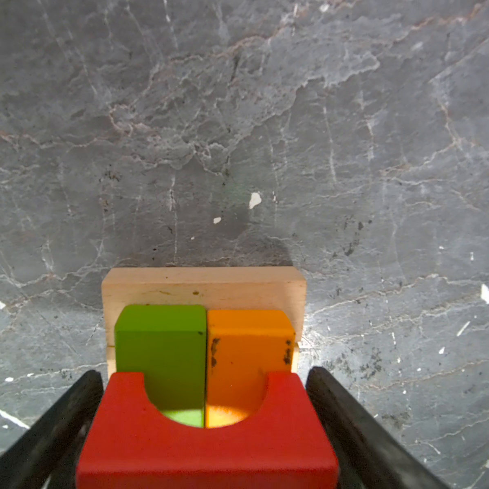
> Suppose the camera were aimed squarely at the orange block at (251, 342). Which way, left or right, should it pan to center the green block at (159, 342)?
left
> If the green block at (159, 342) stays put and the orange block at (251, 342) is nudged so they touch, which way is the orange block at (251, 342) nudged, right or left, as the camera sees it?
left
